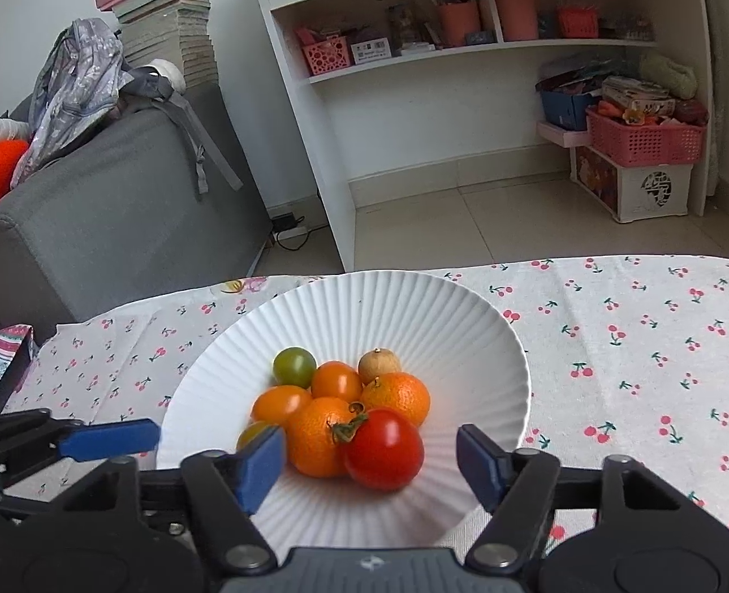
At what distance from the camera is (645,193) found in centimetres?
85.7

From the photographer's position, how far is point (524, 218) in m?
1.03

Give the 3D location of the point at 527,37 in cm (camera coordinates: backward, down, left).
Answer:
(-85.3, -65.9, -39.9)

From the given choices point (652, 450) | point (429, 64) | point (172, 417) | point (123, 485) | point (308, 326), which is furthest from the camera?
point (429, 64)

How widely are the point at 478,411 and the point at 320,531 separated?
0.10 meters

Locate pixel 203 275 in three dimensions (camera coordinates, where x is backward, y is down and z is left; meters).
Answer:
(-0.798, -0.045, 0.321)

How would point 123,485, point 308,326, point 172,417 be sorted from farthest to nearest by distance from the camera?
point 308,326
point 172,417
point 123,485

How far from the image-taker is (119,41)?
2.075 ft

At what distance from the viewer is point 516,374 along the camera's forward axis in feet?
0.63

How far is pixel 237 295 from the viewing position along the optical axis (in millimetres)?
387

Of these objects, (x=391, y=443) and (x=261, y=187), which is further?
(x=261, y=187)

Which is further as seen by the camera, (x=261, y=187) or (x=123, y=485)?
(x=261, y=187)

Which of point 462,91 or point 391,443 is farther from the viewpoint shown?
point 462,91

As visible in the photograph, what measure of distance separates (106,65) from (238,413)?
70.4cm

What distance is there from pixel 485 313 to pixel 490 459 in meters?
0.14

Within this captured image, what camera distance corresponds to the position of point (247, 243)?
103.1cm

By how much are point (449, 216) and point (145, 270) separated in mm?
793

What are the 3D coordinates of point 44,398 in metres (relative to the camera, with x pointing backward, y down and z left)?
(-0.356, 0.102, 0.354)

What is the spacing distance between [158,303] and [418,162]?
0.99 meters

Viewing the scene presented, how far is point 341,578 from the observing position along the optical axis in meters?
0.05

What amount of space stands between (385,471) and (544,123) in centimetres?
122.8

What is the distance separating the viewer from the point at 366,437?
172mm

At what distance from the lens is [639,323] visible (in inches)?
9.37
